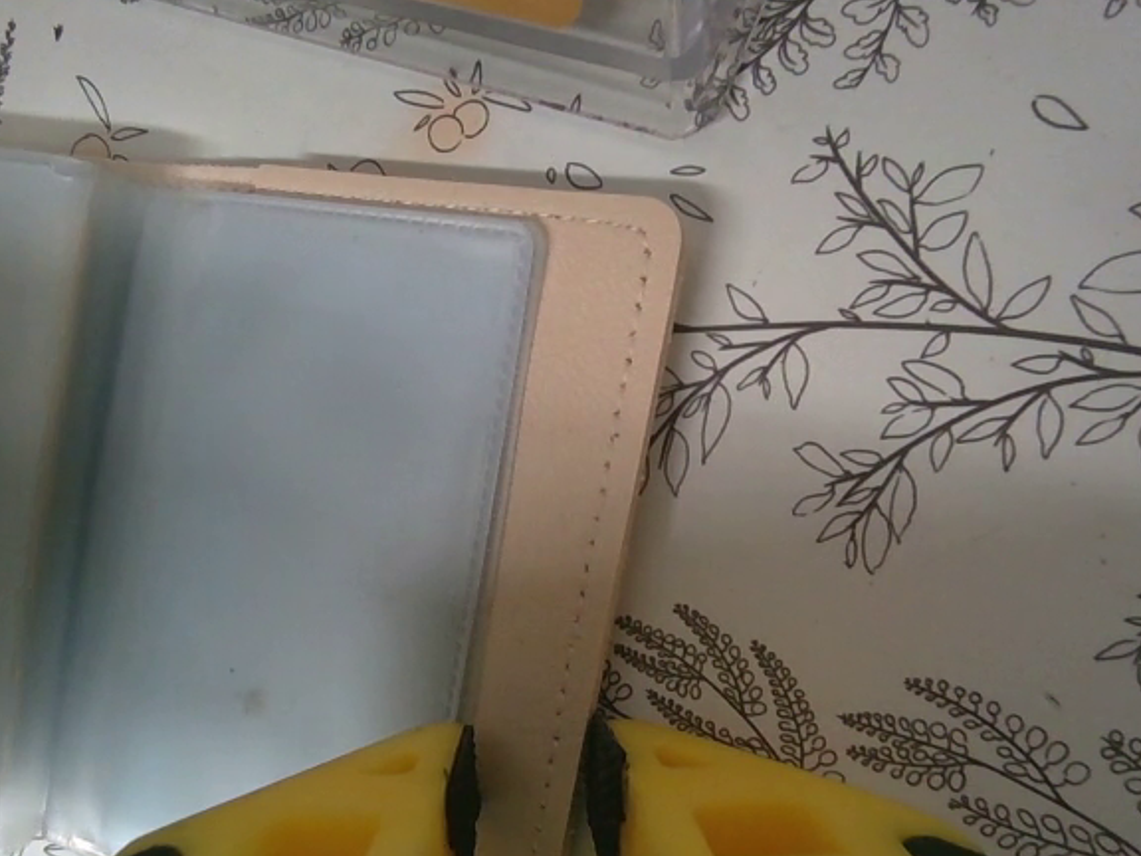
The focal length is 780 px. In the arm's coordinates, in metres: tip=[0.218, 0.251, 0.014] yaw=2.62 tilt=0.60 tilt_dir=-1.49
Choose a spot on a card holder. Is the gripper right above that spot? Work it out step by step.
Card holder: at (284, 482)
Going straight down, the gripper lands at: (538, 755)
Gap right in the picture ~ -0.032 m
Gap up in the picture ~ 0.034 m
Picture right, in the arm's axes = (cos(yaw), sin(yaw)) = (cos(2.62), sin(2.62)) = (-0.867, 0.498)
Picture up, in the arm's axes = (-sin(yaw), cos(yaw)) = (-0.498, -0.867)
Move = gap right * picture right + gap up * picture up = -0.032 * (-0.867, 0.498) + 0.034 * (-0.498, -0.867) = (0.011, -0.045) m
Goal = tip + move = (0.218, 0.251) + (0.011, -0.045) = (0.229, 0.206) m
Distance to move = sqrt(0.011**2 + (-0.045)**2) = 0.046 m
Lined up (within 0.02 m)? 0.046 >= 0.02, so no
